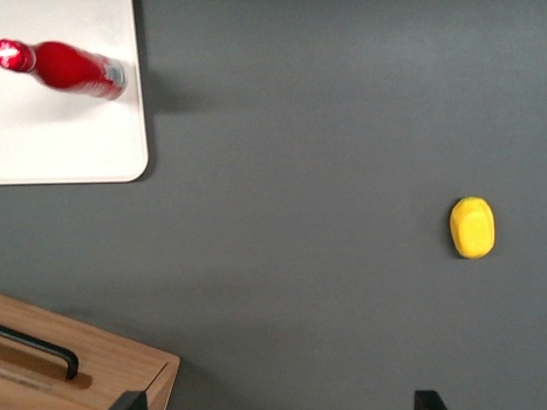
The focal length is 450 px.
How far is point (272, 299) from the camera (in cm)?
64.6
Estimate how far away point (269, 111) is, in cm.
58.3
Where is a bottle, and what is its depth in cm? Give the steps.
Position in the image: (62, 67)
Opposite edges: (53, 86), (66, 45)
Span in pixels = √((66 − 53)² + (86 − 45)²) = 43 px
True span ≈ 4.5 cm
Depth = focal length × true span ÷ span in pixels = 450 × 4.5 ÷ 43 = 47.1 cm
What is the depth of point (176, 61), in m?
0.574
